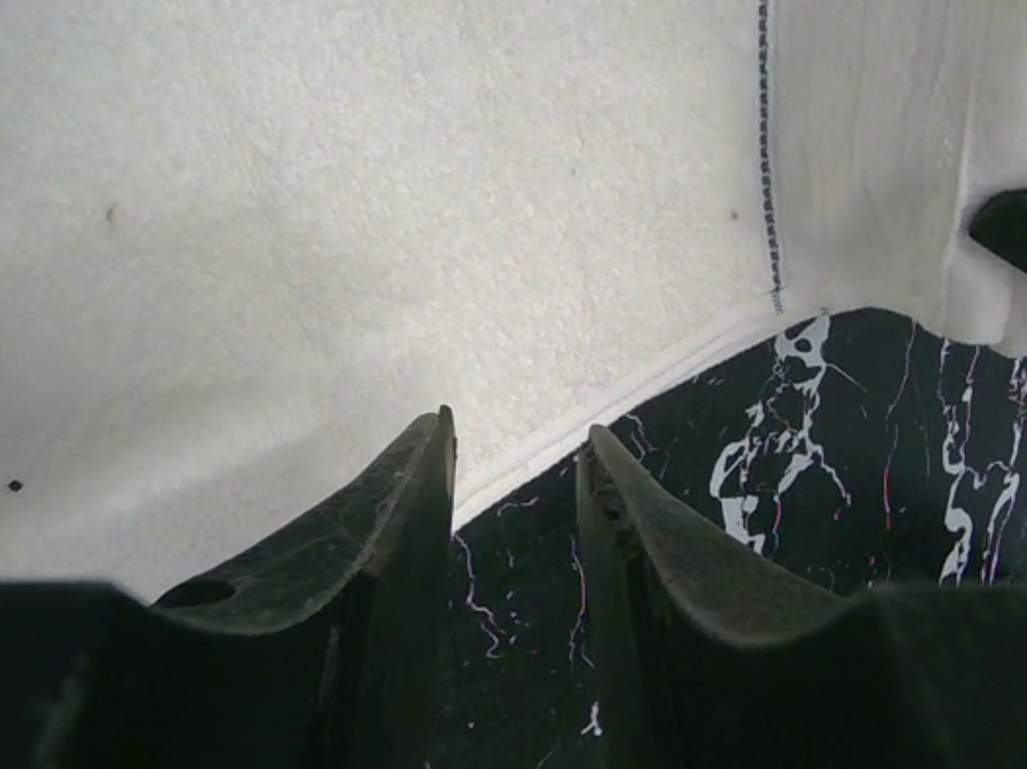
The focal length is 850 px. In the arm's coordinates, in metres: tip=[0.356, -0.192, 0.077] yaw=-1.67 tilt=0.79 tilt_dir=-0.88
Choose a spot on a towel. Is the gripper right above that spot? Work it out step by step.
Towel: pixel (235, 155)
Going straight down, the gripper lands at: (389, 355)
Gap right in the image ≈ -0.029 m
Gap up in the image ≈ 0.045 m
Image right, in the arm's axes = (cos(yaw), sin(yaw)) = (cos(-1.67), sin(-1.67)) = (-0.099, -0.995)
Image up, in the arm's axes = (-sin(yaw), cos(yaw)) = (0.995, -0.099)
Move = gap right × image right + gap up × image up = -0.029 × (-0.099, -0.995) + 0.045 × (0.995, -0.099) = (0.048, 0.024) m
Goal = tip + move = (0.356, -0.192) + (0.048, 0.024) = (0.404, -0.168) m
Length of the move = √(0.048² + 0.024²) = 0.054 m
Lined up (within 0.02 m)? 0.054 ≥ 0.02, so no
